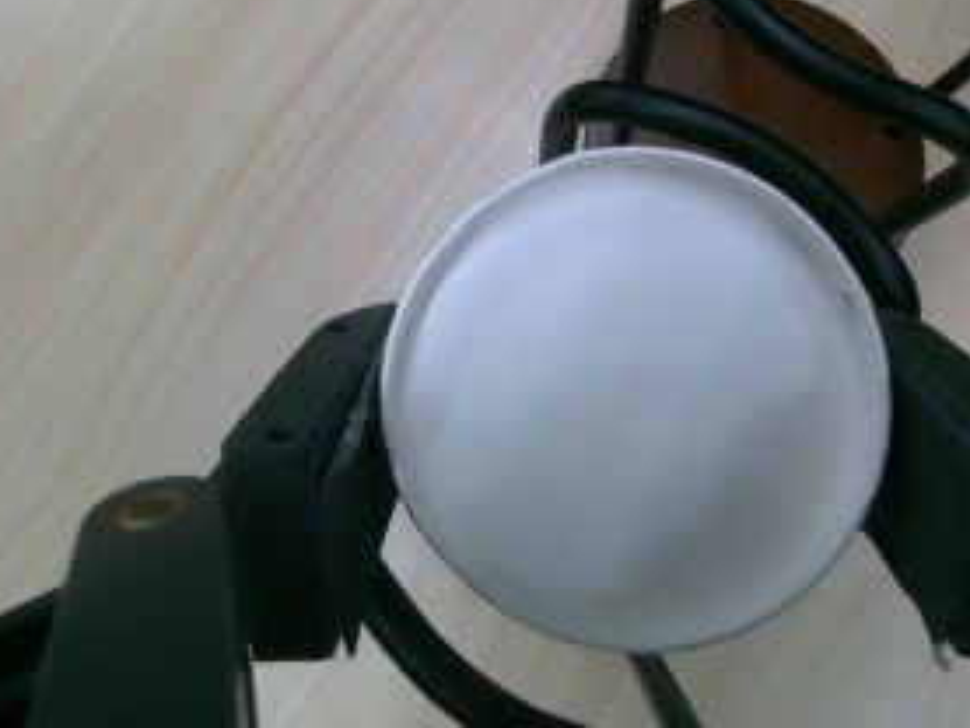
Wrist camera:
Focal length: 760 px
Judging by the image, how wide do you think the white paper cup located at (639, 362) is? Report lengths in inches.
2.1 in
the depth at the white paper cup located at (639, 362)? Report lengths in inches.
3.2 in
